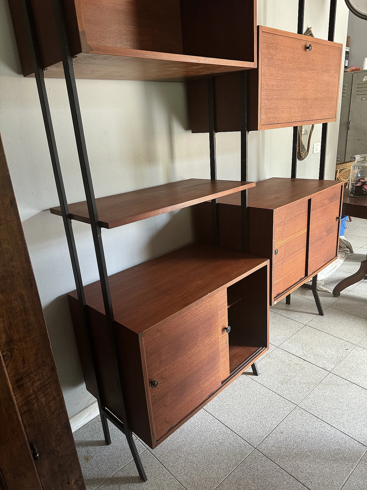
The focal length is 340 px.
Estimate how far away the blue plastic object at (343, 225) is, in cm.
363.5
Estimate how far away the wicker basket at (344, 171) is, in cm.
376.4
